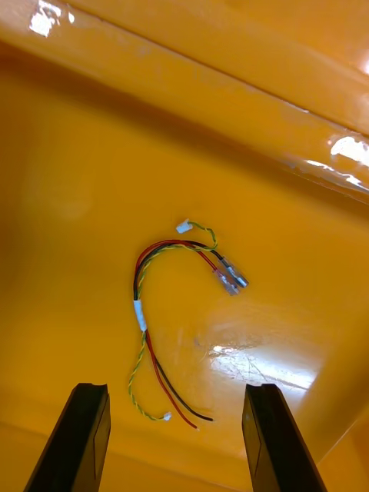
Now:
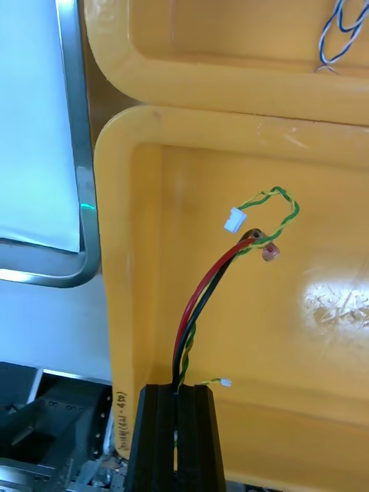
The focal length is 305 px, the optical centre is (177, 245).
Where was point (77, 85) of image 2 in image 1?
out of view
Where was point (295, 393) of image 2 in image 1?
[129, 434]
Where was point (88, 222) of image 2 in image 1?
out of view
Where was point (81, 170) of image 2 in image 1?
out of view
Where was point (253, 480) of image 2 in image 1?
out of view
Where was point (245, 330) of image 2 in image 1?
[74, 343]
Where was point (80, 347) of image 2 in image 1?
out of view
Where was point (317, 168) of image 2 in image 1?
[167, 151]
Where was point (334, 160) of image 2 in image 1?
[128, 85]
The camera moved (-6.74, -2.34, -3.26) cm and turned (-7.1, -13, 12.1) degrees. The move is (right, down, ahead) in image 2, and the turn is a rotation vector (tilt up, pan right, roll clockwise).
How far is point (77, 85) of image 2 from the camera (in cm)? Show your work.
Match in image 1: out of view, so can't triangulate
Depth ~ 15.0 cm
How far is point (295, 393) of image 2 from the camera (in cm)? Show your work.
Match in image 1: (129, 434)
Lens distortion: small
Without the rotation = (129, 434) rotated by (7.1, 13, -12.1) degrees = (233, 384)
Shift in x = 233 - 295 = -62 px
Pixels from centre = 233 - 177 = 56 px
Depth = (focal length * move right - pixels from centre * move ahead) / shift = (305 * (-6.74) - 56 * (-3.26)) / (-62) = (-2055.7 - (-182.56)) / (-62) = -1873.14 / (-62) = 30.2 cm
